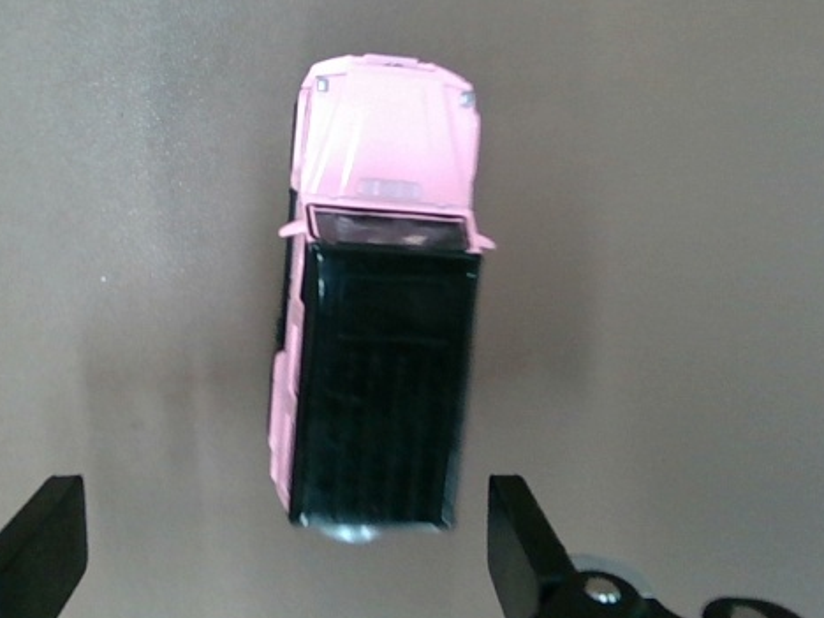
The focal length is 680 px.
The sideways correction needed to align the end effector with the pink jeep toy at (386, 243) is 0.022 m right.
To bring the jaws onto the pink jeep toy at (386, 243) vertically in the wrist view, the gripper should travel 0.060 m up.
